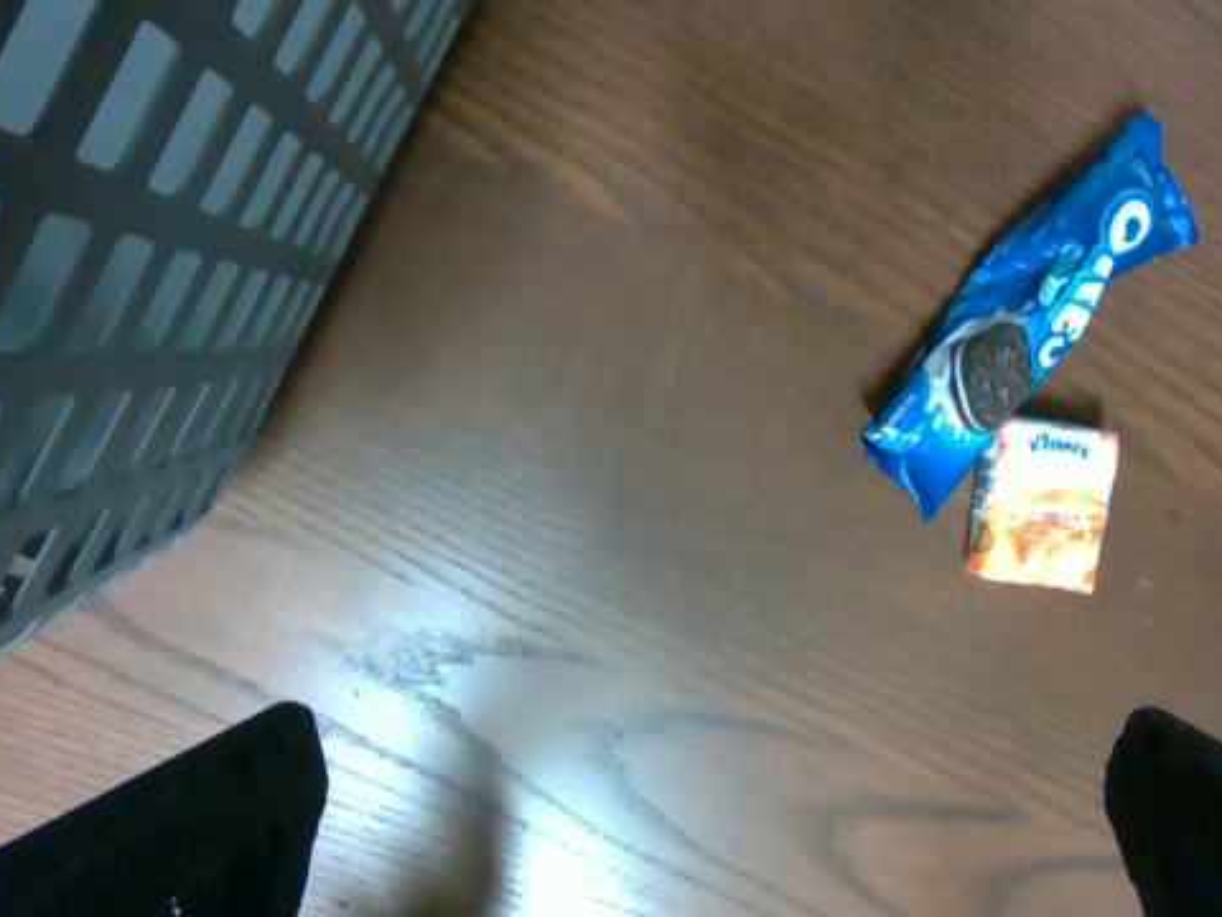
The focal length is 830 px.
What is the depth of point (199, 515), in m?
0.318
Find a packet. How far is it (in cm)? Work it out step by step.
Location: (1116, 220)
Endpoints: (881, 468), (1165, 170)
Apparent size = √((1165 − 881)² + (468 − 170)²) = 412 px
True size ≈ 17.7 cm
Depth = focal length × true size ÷ apparent size = 830 × 17.7 ÷ 412 = 35.7 cm
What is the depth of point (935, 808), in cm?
39.8
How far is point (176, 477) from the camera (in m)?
0.269
